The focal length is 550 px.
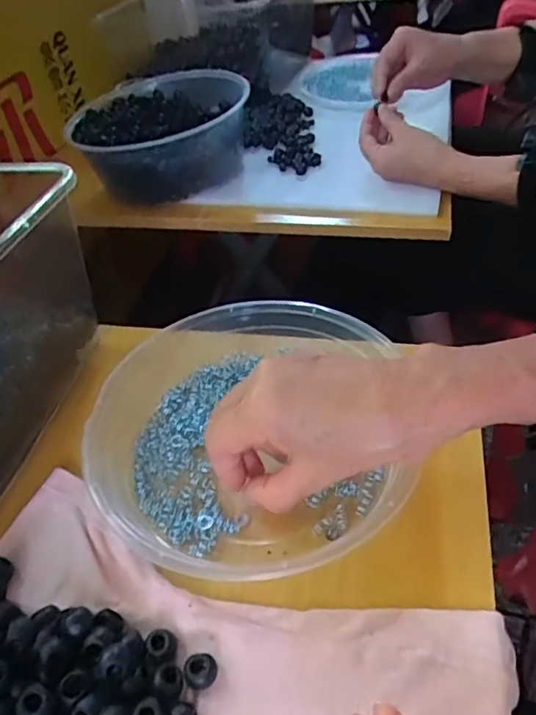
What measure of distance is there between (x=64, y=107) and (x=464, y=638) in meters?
0.889

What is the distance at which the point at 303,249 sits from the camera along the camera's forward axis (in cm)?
77.3

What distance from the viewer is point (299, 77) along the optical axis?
2.800 ft

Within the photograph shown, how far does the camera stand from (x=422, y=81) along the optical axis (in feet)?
2.271

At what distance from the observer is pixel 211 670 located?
0.263 m

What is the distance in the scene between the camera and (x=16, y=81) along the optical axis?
0.759 m

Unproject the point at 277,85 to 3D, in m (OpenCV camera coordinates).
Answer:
(0.015, -0.419, 0.845)

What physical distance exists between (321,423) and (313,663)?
0.115 meters

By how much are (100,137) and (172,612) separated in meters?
0.555

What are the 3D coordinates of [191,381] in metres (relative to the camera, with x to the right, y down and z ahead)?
(-0.056, 0.017, 0.400)

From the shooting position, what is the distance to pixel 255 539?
31.7 cm

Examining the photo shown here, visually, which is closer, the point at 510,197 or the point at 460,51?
the point at 510,197

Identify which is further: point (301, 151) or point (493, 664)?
point (301, 151)

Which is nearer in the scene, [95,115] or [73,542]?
[73,542]

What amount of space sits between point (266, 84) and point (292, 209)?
293mm

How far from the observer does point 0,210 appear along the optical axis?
391 millimetres

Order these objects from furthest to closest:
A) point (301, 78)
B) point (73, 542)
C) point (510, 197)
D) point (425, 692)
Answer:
point (301, 78)
point (510, 197)
point (73, 542)
point (425, 692)

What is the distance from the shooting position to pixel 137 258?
0.855m

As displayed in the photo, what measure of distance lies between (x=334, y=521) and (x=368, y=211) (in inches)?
16.70

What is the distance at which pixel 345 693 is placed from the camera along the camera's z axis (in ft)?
0.831

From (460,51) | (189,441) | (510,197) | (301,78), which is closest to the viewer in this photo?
(189,441)

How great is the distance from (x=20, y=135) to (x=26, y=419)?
564mm

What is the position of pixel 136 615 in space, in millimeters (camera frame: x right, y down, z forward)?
(-68, 135, 287)
